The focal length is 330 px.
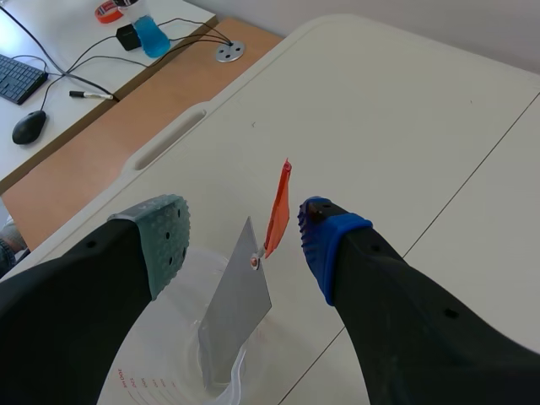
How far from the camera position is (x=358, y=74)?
36.1 centimetres

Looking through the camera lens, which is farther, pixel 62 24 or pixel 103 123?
pixel 62 24

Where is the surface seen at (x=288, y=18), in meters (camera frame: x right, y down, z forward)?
(0.031, -0.398, 0.717)

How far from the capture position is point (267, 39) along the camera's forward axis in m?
0.78

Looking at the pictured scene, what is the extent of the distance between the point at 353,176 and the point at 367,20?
0.745ft

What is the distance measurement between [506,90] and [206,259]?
1.060 ft

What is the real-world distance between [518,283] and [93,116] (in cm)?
85.9

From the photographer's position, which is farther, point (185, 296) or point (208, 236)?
point (208, 236)

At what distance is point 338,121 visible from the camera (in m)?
0.34

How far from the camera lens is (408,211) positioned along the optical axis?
10.84 inches

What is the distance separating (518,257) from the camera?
241mm

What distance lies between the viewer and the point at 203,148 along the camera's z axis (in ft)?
1.16

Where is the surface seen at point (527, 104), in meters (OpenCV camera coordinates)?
(0.233, -0.089, 0.300)

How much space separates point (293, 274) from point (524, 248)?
0.17 m

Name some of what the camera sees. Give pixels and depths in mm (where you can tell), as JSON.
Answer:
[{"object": "keyboard", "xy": [17, 76], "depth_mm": 897}, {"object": "plate", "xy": [238, 305]}]

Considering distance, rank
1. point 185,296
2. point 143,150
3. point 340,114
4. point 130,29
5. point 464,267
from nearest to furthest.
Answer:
point 464,267 → point 185,296 → point 340,114 → point 143,150 → point 130,29

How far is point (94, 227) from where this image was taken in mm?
331

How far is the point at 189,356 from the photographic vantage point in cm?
25.3
